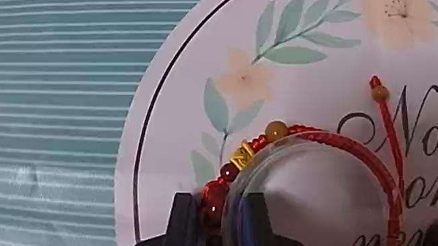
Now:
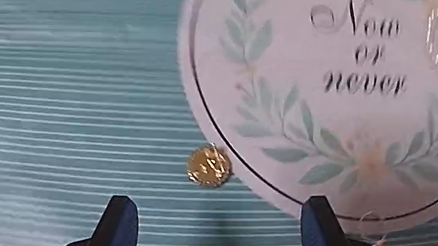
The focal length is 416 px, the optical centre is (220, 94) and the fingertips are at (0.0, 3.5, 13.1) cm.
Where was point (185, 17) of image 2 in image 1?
[128, 149]
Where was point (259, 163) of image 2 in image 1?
out of view
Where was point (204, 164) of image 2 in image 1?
out of view
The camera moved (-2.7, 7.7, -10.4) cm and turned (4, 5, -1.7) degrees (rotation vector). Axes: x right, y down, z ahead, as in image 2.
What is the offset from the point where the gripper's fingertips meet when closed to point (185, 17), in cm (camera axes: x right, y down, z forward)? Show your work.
Same point in image 1: (128, 149)
Lens distortion: small
Corrected for the turn = (128, 149) rotated by (-4, -5, 1.7) degrees = (86, 177)
Parallax in y = 177 - 17 = 160 px
Pixels from centre = 177 - 94 = 83 px
Depth = (focal length * move down - pixels from centre * move ahead) / parallax = (416 * 7.7 - 83 * (-10.4)) / 160 = (3203.2 - (-863.2)) / 160 = 4066.4 / 160 = 25.4 cm
Right of the camera = (x - centre x) * depth / focal length = (185 - 220) * 25.4 / 416 = -2.1 cm
Down from the camera = (y - centre y) * depth / focal length = (17 - 94) * 25.4 / 416 = -4.7 cm
Offset = (right, down, depth) - fingertips = (-2.1, -4.7, 25.4) - (0.0, 3.5, 13.1) = (-2.1, -8.2, 12.3) cm
Between the fingers? no
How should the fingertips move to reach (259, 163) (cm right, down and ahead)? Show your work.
Same point in image 1: out of view, so can't triangulate
Estimated depth: about 22.0 cm
Right of the camera = (x - centre x) * depth / focal length = (259 - 220) * 22.0 / 416 = 2.1 cm
Down from the camera = (y - centre y) * depth / focal length = (163 - 94) * 22.0 / 416 = 3.6 cm
Offset = (right, down, depth) - fingertips = (2.1, 3.6, 22.0) - (0.0, 3.5, 13.1) = (2.1, 0.1, 8.9) cm
Between the fingers? no
